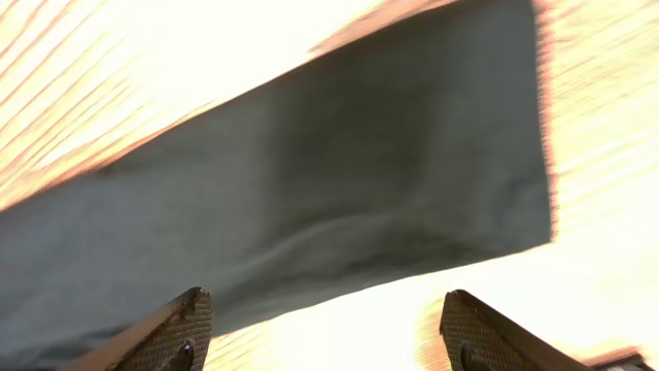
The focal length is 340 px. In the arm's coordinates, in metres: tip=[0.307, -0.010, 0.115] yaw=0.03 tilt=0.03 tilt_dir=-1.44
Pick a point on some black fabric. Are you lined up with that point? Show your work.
Black fabric: pixel (355, 180)
Spot straight below the gripper: (327, 152)
Error right in the image ≈ 0.017 m
Error up in the image ≈ -0.020 m
Image right, in the arm's axes = (cos(yaw), sin(yaw)) = (cos(0.03), sin(0.03)) = (1.000, 0.030)
Image up, in the arm's axes = (-sin(yaw), cos(yaw)) = (-0.030, 1.000)
Move = error right × image right + error up × image up = 0.017 × (1.000, 0.030) + (-0.020) × (-0.030, 1.000) = (0.018, -0.019) m
New position = tip + move = (0.307, -0.010) + (0.018, -0.019) = (0.325, -0.029) m
Length of the move = √(0.018² + (-0.019)²) = 0.026 m
Lined up (within 0.02 m)? 0.026 ≥ 0.02, so no
